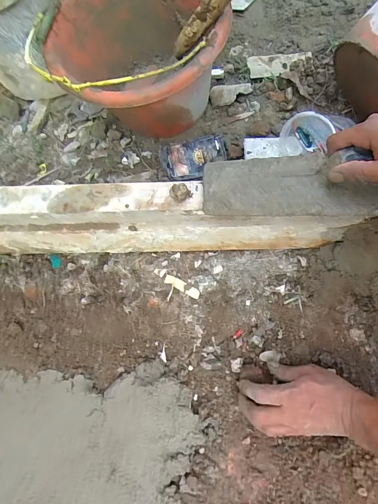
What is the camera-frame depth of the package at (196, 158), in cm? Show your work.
Edge pixels: (162, 166), (227, 152)
Physical span across the line of sight ≈ 11.8 cm
Span in the image = √((227 - 162)² + (166 - 152)²) = 66 px
Focal length ≈ 320 px
Distance = focal length · physical span / span in the image = 320 · 11.8 / 66 = 57.2 cm
